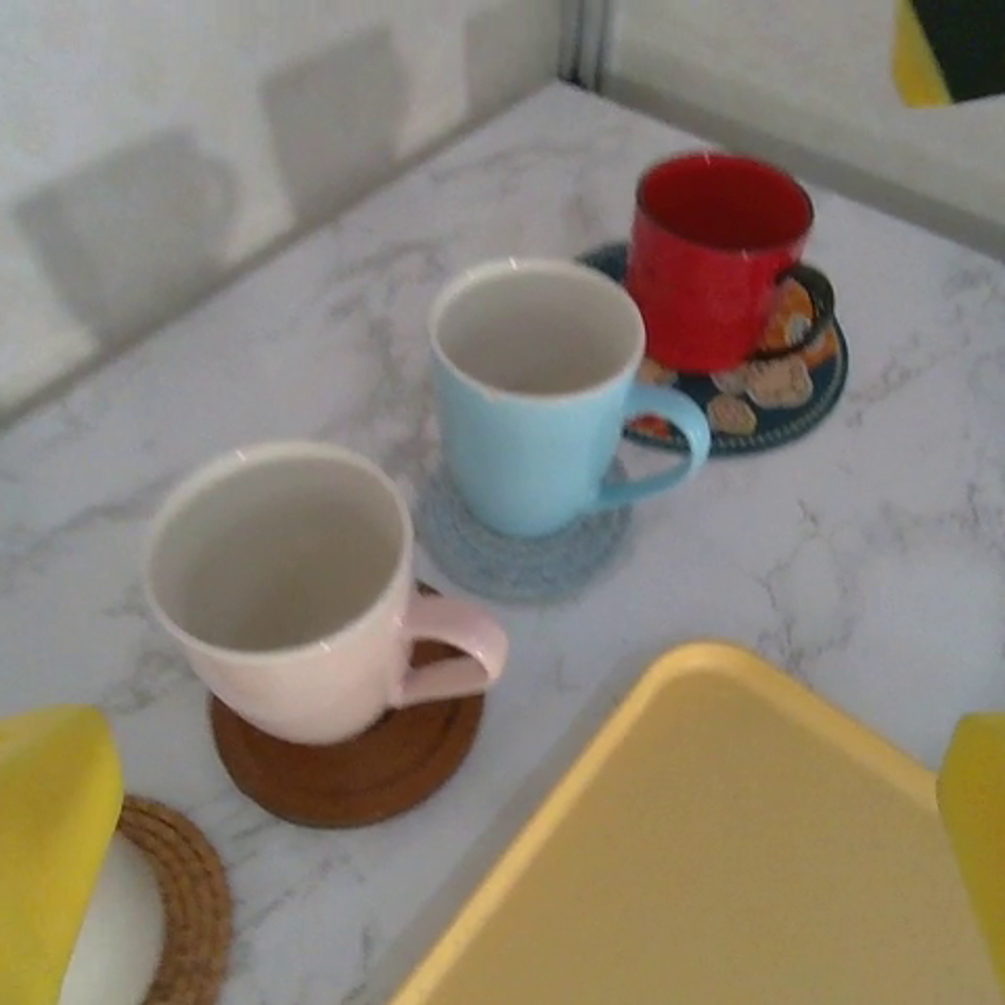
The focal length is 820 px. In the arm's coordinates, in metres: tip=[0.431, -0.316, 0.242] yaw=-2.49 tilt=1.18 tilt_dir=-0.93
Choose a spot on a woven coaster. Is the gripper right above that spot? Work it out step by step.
Woven coaster: at (185, 863)
Where the gripper would land: (503, 1003)
Offset right in the image ≈ -0.115 m
Offset up in the image ≈ 0.040 m
Image right, in the arm's axes = (cos(yaw), sin(yaw)) = (cos(-2.49), sin(-2.49)) = (-0.795, -0.606)
Image up, in the arm's axes = (-sin(yaw), cos(yaw)) = (0.606, -0.795)
Move = offset right * image right + offset up * image up = -0.115 * (-0.795, -0.606) + 0.040 * (0.606, -0.795) = (0.116, 0.038) m
New position = tip + move = (0.431, -0.316) + (0.116, 0.038) = (0.547, -0.278) m
Distance to move = sqrt(0.116^2 + 0.038^2) = 0.122 m
Lined up (within 0.02 m)? 0.122 >= 0.02, so no
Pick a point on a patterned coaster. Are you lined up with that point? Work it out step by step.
Patterned coaster: at (763, 407)
Where the gripper would land: (503, 1003)
Offset right in the image ≈ 0.131 m
Offset up in the image ≈ 0.279 m
Image right, in the arm's axes = (cos(yaw), sin(yaw)) = (cos(-2.49), sin(-2.49)) = (-0.795, -0.606)
Image up, in the arm's axes = (-sin(yaw), cos(yaw)) = (0.606, -0.795)
Move = offset right * image right + offset up * image up = 0.131 * (-0.795, -0.606) + 0.279 * (0.606, -0.795) = (0.065, -0.301) m
New position = tip + move = (0.431, -0.316) + (0.065, -0.301) = (0.496, -0.617) m
Distance to move = sqrt(0.065^2 + (-0.301)^2) = 0.308 m
Lined up (within 0.02 m)? 0.308 >= 0.02, so no
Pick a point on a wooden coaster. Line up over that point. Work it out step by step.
Wooden coaster: at (363, 779)
Where the gripper would land: (503, 1003)
Offset right in the image ≈ -0.055 m
Offset up in the image ≈ 0.071 m
Image right, in the arm's axes = (cos(yaw), sin(yaw)) = (cos(-2.49), sin(-2.49)) = (-0.795, -0.606)
Image up, in the arm's axes = (-sin(yaw), cos(yaw)) = (0.606, -0.795)
Move = offset right * image right + offset up * image up = -0.055 * (-0.795, -0.606) + 0.071 * (0.606, -0.795) = (0.087, -0.023) m
New position = tip + move = (0.431, -0.316) + (0.087, -0.023) = (0.518, -0.339) m
Distance to move = sqrt(0.087^2 + (-0.023)^2) = 0.090 m
Already lined up (within 0.02 m)? 0.090 >= 0.02, so no
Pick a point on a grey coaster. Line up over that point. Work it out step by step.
Grey coaster: at (516, 570)
Where the gripper would land: (503, 1003)
Offset right in the image ≈ 0.001 m
Offset up in the image ≈ 0.169 m
Image right, in the arm's axes = (cos(yaw), sin(yaw)) = (cos(-2.49), sin(-2.49)) = (-0.795, -0.606)
Image up, in the arm's axes = (-sin(yaw), cos(yaw)) = (0.606, -0.795)
Move = offset right * image right + offset up * image up = 0.001 * (-0.795, -0.606) + 0.169 * (0.606, -0.795) = (0.102, -0.135) m
New position = tip + move = (0.431, -0.316) + (0.102, -0.135) = (0.533, -0.451) m
Distance to move = sqrt(0.102^2 + (-0.135)^2) = 0.169 m
Already lined up (within 0.02 m)? 0.169 >= 0.02, so no
